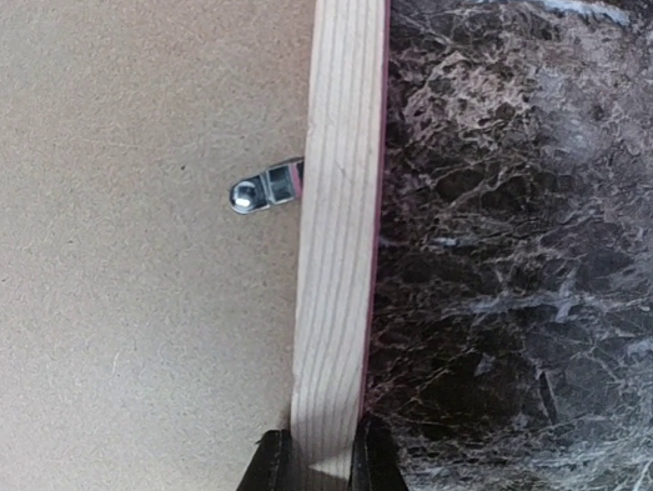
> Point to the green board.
Can't see any green board.
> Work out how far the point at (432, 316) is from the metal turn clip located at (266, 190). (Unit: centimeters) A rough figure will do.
5 centimetres.
